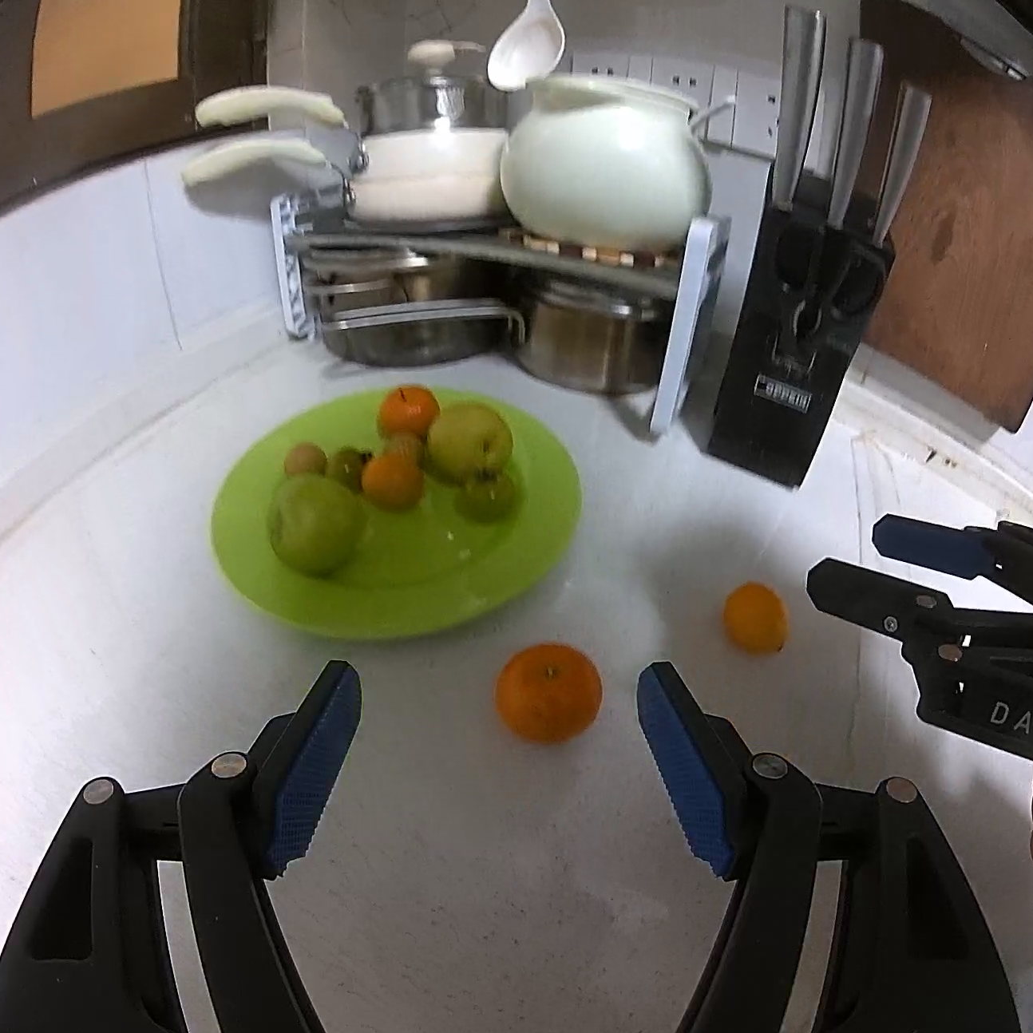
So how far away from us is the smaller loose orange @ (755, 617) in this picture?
That's 0.213 m.
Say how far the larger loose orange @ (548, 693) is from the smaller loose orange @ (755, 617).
The distance is about 0.114 m.
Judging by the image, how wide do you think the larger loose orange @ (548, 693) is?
Something like 0.042 m.
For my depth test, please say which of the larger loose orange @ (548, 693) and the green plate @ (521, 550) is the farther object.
That would be the green plate.
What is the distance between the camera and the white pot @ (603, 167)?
Close to 0.234 m.
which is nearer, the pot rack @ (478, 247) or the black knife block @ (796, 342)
The black knife block sits closer.
